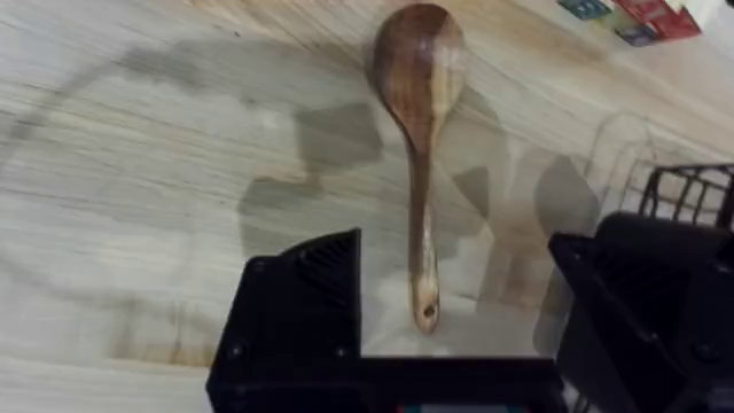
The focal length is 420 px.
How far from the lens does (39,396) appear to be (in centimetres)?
26.4

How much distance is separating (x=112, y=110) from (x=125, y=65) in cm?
2.8

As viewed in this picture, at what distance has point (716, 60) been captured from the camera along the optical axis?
0.395 m

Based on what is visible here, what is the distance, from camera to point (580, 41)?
346 millimetres

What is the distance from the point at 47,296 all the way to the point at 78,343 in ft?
0.117

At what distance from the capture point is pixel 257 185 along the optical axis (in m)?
0.284

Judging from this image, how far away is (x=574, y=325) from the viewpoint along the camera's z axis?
332 mm

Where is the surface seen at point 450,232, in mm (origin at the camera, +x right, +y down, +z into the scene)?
(70, 17, 337)

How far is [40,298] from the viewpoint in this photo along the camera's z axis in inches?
10.03

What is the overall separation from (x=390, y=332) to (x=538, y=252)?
149 millimetres

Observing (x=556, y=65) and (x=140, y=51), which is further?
(x=556, y=65)

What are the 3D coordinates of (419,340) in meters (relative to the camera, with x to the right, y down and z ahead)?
(0.046, 0.107, 0.344)

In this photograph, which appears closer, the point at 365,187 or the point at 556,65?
the point at 365,187

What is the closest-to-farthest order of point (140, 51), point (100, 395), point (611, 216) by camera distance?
1. point (140, 51)
2. point (100, 395)
3. point (611, 216)

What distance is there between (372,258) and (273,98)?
0.446 feet

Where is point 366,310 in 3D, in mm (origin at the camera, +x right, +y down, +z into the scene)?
(2, 77, 324)

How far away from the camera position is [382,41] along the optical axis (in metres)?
0.287

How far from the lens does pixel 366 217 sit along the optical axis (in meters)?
0.312

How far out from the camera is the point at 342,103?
29.3 centimetres

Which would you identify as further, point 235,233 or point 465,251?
point 465,251

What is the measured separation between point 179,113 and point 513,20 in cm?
25.4

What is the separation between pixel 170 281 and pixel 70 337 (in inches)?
2.65

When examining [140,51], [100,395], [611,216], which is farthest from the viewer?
[611,216]
